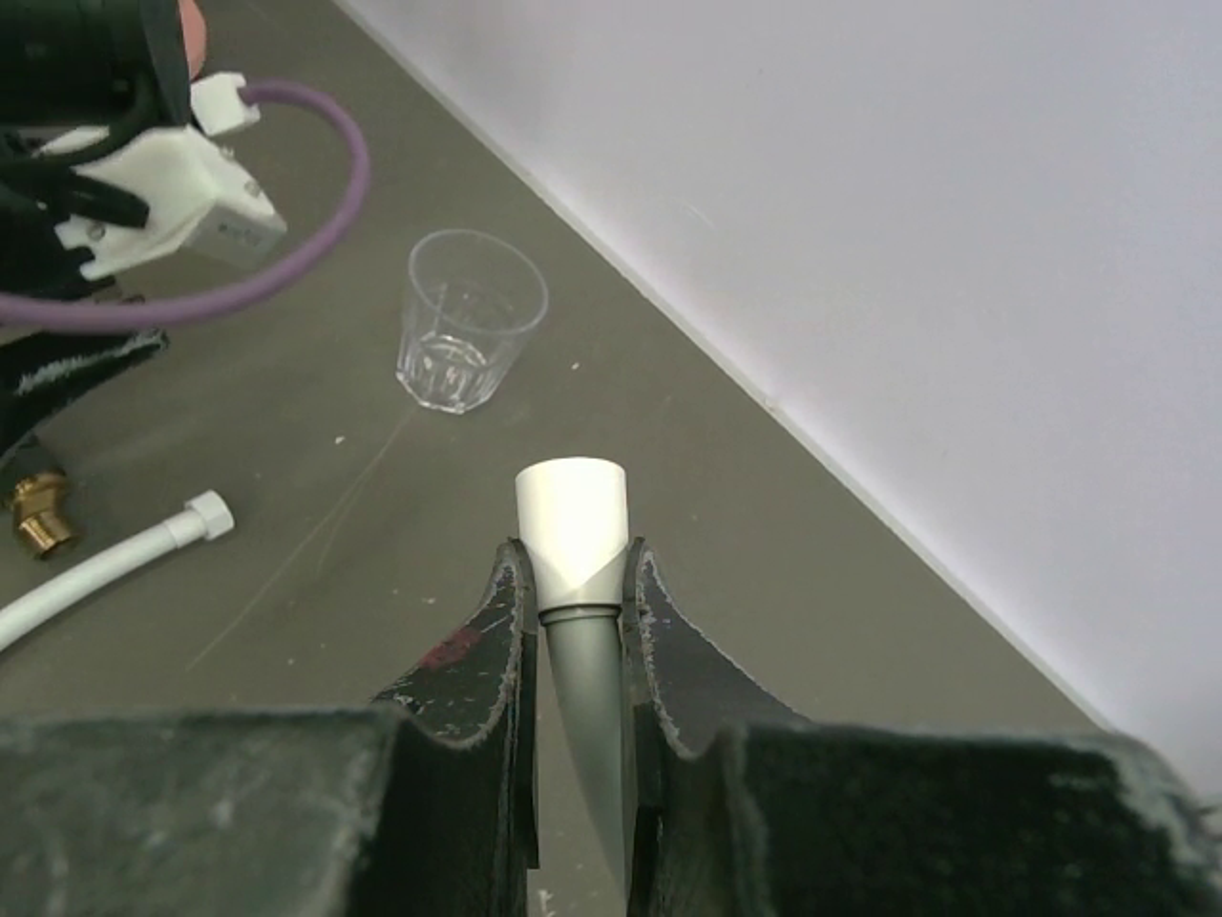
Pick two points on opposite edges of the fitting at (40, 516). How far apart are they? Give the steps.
Actual span ≈ 3.9 cm
Endpoints: (35, 475), (47, 558)
Apparent span = sqrt((47 - 35)^2 + (558 - 475)^2) = 84 px
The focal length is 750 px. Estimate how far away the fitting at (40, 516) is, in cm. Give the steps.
Depth = focal length * actual span / apparent span = 750 * 3.9 / 84 = 34.8 cm
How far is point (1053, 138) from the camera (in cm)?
45.3
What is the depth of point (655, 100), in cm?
59.3
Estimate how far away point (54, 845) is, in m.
0.032
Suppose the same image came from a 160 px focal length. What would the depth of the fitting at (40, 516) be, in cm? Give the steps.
Depth = focal length * actual span / apparent span = 160 * 3.9 / 84 = 7.4 cm
